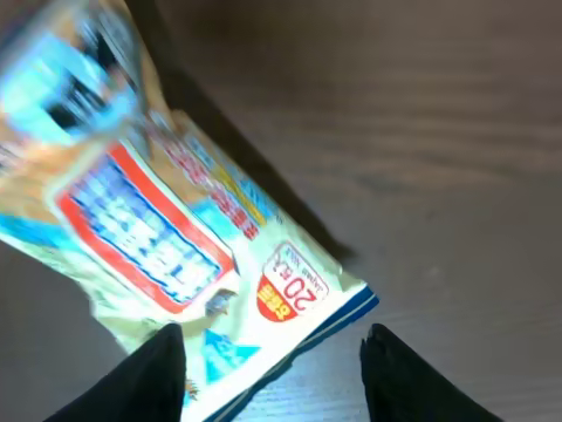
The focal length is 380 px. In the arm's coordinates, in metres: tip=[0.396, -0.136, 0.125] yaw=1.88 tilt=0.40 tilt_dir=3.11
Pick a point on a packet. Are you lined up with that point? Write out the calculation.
Packet: at (83, 170)
Going straight down, the gripper lands at: (242, 267)
Offset right in the picture ≈ -0.071 m
Offset up in the picture ≈ 0.045 m
Picture right, in the arm's axes = (cos(yaw), sin(yaw)) = (cos(1.88), sin(1.88)) = (-0.304, 0.953)
Picture up, in the arm's axes = (-sin(yaw), cos(yaw)) = (-0.953, -0.304)
Move = offset right × picture right + offset up × picture up = -0.071 × (-0.304, 0.953) + 0.045 × (-0.953, -0.304) = (-0.021, -0.081) m
Target = tip + move = (0.396, -0.136) + (-0.021, -0.081) = (0.375, -0.217) m
Length of the move = √((-0.021)² + (-0.081)²) = 0.084 m
Lined up (within 0.02 m)? 0.084 ≥ 0.02, so no
